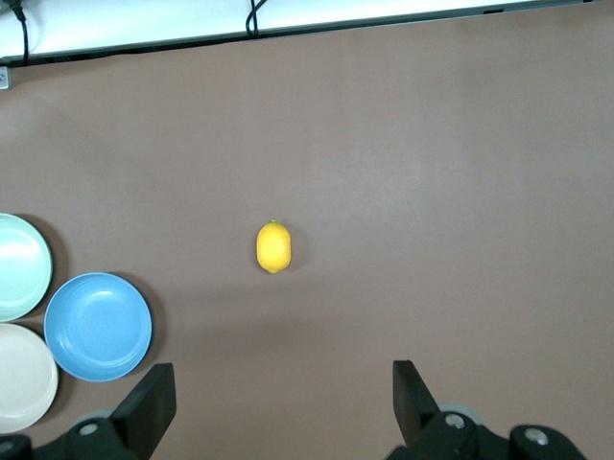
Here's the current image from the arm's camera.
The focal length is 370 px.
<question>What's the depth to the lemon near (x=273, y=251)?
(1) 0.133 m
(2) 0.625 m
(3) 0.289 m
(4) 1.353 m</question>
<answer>(2)</answer>
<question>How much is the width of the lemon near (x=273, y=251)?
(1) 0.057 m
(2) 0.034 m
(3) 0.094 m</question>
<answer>(1)</answer>
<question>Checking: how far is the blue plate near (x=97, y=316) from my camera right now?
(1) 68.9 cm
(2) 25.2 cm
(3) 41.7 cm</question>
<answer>(1)</answer>
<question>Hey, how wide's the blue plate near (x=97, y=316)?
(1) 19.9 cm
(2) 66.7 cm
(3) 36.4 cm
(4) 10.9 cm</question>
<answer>(1)</answer>
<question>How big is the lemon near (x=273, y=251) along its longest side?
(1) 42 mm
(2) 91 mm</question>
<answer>(2)</answer>
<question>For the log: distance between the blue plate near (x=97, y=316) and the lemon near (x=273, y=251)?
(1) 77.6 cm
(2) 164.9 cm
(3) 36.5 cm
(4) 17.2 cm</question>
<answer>(3)</answer>
